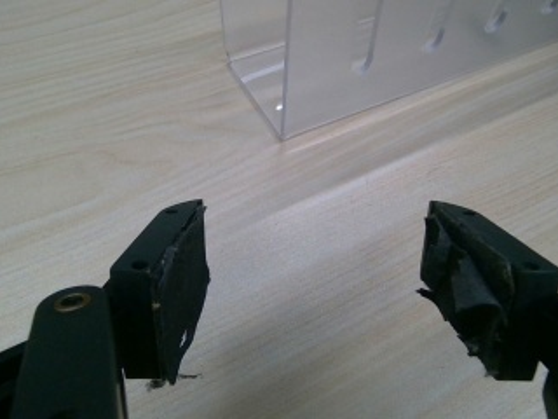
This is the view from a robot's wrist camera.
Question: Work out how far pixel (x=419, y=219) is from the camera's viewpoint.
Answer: The camera is 16.3 centimeters from pixel (x=419, y=219).

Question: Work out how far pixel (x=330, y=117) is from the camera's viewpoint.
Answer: The camera is 18.5 centimeters from pixel (x=330, y=117).

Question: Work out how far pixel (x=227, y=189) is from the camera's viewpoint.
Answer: The camera is 16.8 centimeters from pixel (x=227, y=189).

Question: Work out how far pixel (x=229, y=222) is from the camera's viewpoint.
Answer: The camera is 15.9 centimeters from pixel (x=229, y=222).

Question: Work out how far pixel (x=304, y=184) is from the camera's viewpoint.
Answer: The camera is 17.1 centimeters from pixel (x=304, y=184).

